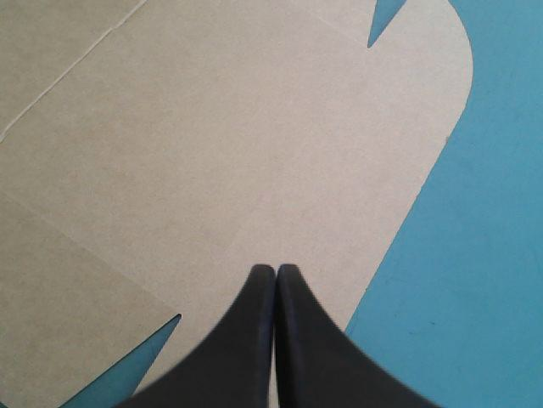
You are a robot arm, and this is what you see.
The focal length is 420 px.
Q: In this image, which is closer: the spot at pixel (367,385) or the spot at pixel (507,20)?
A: spot at pixel (367,385)
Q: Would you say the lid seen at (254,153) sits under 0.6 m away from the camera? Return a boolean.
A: True
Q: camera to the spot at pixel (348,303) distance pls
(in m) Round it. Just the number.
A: 0.30
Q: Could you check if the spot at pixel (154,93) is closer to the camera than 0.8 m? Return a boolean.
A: True
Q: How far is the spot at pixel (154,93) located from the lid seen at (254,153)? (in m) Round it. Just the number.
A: 0.09
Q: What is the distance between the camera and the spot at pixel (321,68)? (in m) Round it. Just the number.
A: 0.36
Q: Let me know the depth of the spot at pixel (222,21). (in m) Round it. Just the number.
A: 0.36
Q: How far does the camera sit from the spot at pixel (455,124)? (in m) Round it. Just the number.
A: 0.36
